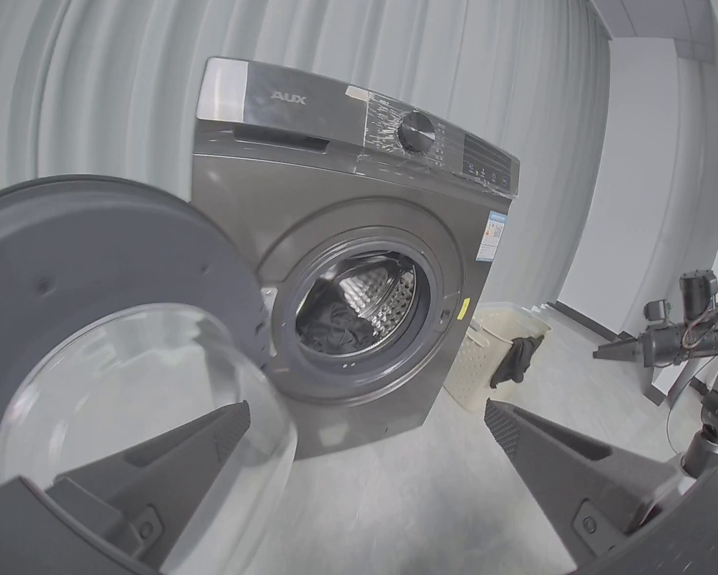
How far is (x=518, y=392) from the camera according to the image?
0.992 meters

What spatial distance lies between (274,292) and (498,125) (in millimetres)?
1300

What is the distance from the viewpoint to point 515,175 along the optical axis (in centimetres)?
44.7

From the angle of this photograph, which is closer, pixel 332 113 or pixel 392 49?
pixel 332 113

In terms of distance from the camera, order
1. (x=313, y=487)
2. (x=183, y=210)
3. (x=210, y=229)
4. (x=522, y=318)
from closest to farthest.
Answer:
1. (x=183, y=210)
2. (x=210, y=229)
3. (x=313, y=487)
4. (x=522, y=318)

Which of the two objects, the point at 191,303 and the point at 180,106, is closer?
the point at 191,303

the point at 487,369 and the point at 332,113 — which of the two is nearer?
the point at 332,113

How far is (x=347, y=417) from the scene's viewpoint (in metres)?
0.574

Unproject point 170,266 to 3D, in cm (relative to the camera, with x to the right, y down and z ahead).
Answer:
(-13.9, -1.5, 16.0)

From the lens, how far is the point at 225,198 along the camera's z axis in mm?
282

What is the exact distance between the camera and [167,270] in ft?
0.517

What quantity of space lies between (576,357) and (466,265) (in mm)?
1572

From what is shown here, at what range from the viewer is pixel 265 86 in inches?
9.32

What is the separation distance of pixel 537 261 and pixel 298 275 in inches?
75.29

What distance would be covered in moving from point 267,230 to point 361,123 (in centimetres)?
19.0

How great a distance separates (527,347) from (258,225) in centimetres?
84.0

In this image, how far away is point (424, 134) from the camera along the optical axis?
32.3 centimetres

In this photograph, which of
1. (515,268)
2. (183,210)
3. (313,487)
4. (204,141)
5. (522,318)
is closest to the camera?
(183,210)

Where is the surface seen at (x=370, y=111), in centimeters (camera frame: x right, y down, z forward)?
(1.5, -23.8, 29.6)

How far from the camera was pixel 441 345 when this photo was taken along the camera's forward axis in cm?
59.0

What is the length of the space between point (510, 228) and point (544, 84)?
930 millimetres

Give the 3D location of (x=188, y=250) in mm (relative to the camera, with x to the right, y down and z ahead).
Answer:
(-133, -28, 174)

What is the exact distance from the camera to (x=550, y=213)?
58.31 inches
